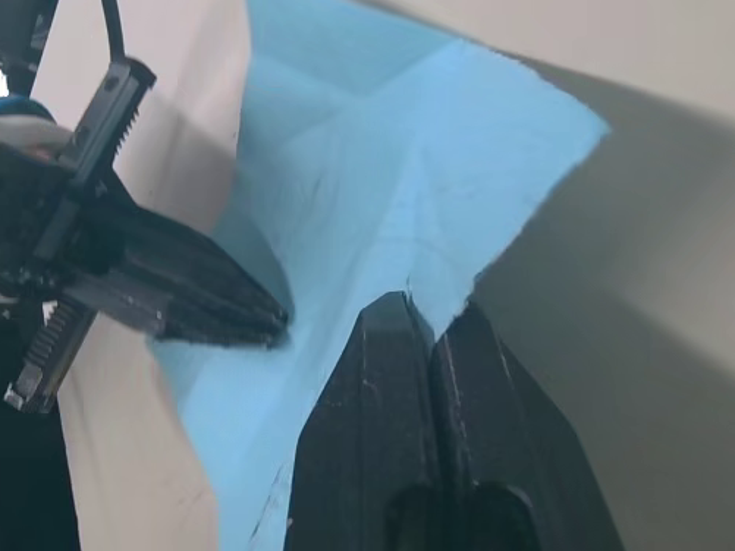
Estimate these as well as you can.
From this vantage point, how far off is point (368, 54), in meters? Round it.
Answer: 0.13
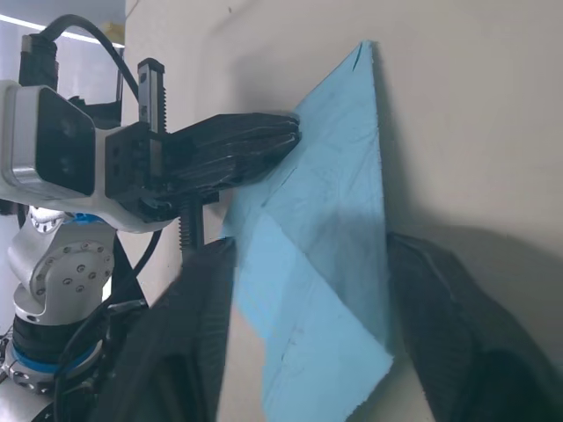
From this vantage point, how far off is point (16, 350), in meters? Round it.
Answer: 0.26
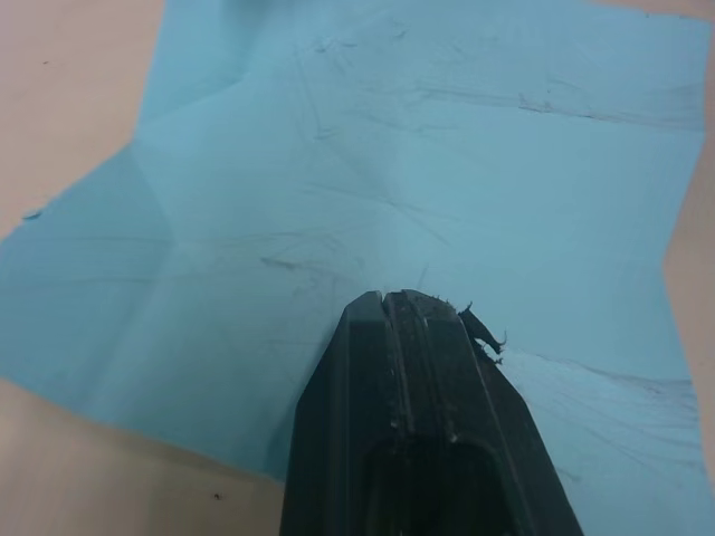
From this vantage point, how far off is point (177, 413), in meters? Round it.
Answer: 0.09
